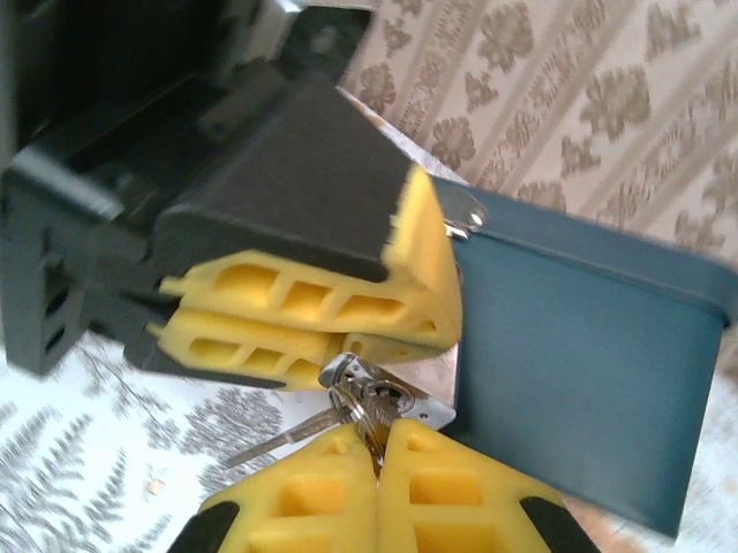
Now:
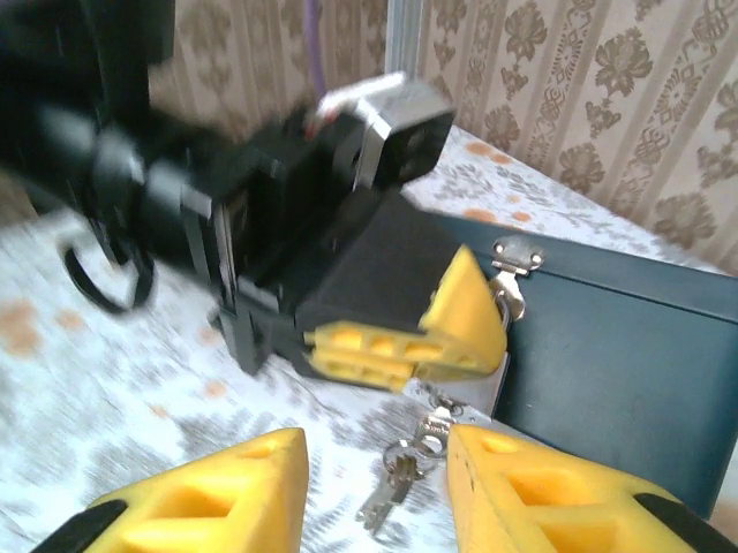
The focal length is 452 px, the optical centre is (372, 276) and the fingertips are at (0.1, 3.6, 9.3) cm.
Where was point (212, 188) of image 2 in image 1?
out of view
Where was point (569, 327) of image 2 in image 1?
[513, 307]
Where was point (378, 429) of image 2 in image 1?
[213, 424]
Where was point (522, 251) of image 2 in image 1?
[458, 207]
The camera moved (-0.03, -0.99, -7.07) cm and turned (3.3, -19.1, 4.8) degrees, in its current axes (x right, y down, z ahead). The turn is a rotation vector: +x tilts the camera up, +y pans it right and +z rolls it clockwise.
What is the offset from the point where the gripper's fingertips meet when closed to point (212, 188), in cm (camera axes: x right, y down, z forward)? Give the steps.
In image 1: out of view, so can't triangulate
Depth by eye ≈ 11.8 cm
Right of the camera = (x − centre x) × depth ÷ focal length = (212 − 372) × 11.8 ÷ 452 = -4.2 cm
Down from the camera = (y − centre y) × depth ÷ focal length = (188 − 276) × 11.8 ÷ 452 = -2.3 cm
Offset = (right, down, depth) − fingertips = (-4.2, -2.3, 11.8) − (0.1, 3.6, 9.3) = (-4.3, -5.9, 2.5) cm
If I closed now, would that point be between the fingertips? no
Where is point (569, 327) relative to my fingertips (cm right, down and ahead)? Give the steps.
In image 1: (513, 307)
Lens distortion: small
With the camera's turn undone = (513, 307) rotated by (-3.3, 19.1, -4.8) degrees = (711, 320)
Disparity in x = 711 − 569 = 142 px
Pixels from centre = 711 − 372 = 339 px
Depth = (focal length × move right − pixels from centre × move ahead) ÷ disparity = (452 × (-0.03) − 339 × (-7.07)) ÷ 142 = (-13.56 − (-2396.73)) ÷ 142 = 2383.17 ÷ 142 = 16.8 cm
Right of the camera = (x − centre x) × depth ÷ focal length = (569 − 372) × 16.8 ÷ 452 = 7.3 cm
Down from the camera = (y − centre y) × depth ÷ focal length = (327 − 276) × 16.8 ÷ 452 = 1.9 cm
Offset = (right, down, depth) − fingertips = (7.3, 1.9, 16.8) − (0.1, 3.6, 9.3) = (7.2, -1.7, 7.5) cm
If I closed now, would that point be between the fingertips? no
